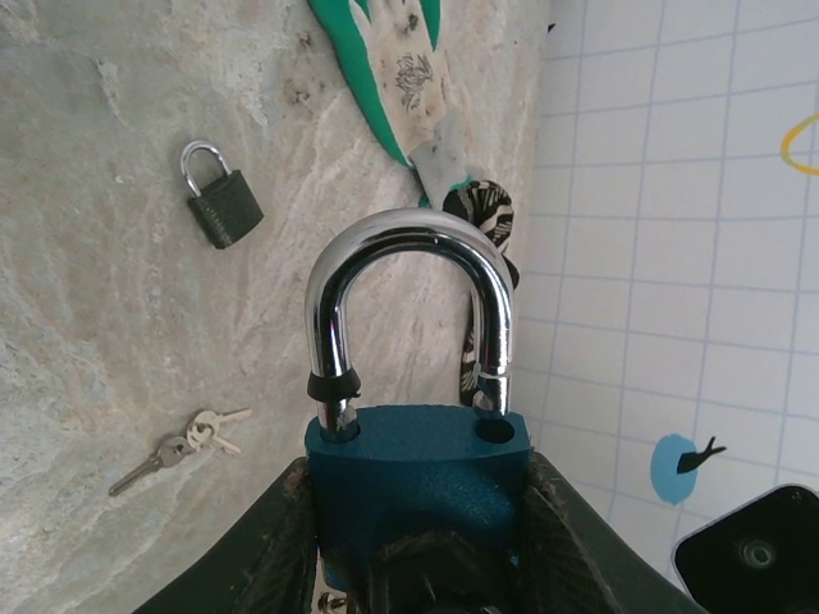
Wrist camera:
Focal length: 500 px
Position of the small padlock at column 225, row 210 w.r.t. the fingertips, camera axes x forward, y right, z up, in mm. [153, -92, 82]
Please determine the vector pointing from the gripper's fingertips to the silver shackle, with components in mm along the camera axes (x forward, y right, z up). [-24, -3, 44]
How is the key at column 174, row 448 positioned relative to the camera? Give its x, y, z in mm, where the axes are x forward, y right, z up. [250, -117, -70]
